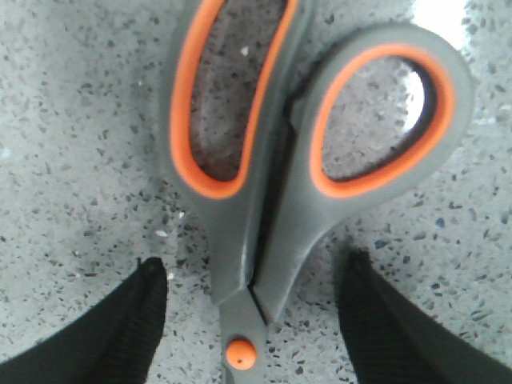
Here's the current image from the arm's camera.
What is the separation between the fingertips and the scissors at [253, 270]? Answer in a sentence.
The gap is 11 mm.

